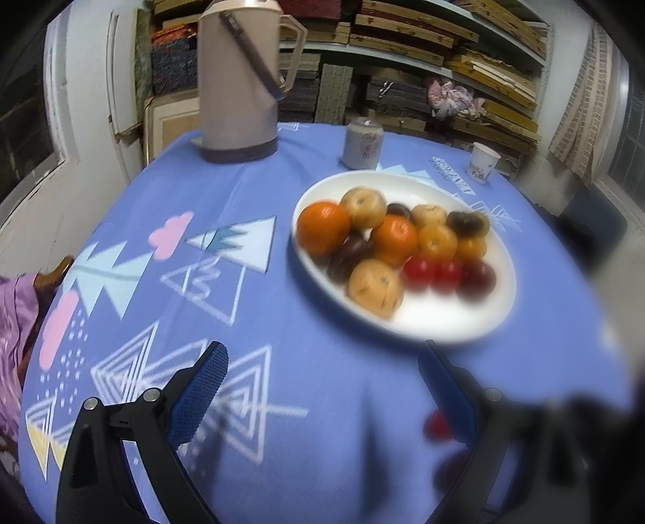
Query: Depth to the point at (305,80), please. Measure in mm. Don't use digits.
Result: One thousand twenty-four millimetres
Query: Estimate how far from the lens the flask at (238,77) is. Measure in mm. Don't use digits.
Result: Two hundred eighty-five millimetres
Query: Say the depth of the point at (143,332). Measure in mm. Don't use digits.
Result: One hundred seventy-three millimetres
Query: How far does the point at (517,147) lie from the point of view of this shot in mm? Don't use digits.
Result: One thousand seventy-eight millimetres
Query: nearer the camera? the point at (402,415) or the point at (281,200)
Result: The point at (402,415)
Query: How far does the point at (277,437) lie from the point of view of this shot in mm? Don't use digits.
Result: One hundred thirty-eight millimetres
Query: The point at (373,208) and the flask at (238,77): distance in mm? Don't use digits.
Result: Three hundred twenty-one millimetres
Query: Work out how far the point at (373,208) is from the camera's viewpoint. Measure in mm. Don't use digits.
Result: Two hundred twelve millimetres
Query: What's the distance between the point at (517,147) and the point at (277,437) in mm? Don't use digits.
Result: One thousand eight hundred forty-two millimetres
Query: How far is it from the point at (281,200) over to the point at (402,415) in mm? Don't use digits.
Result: Two hundred eighty-six millimetres
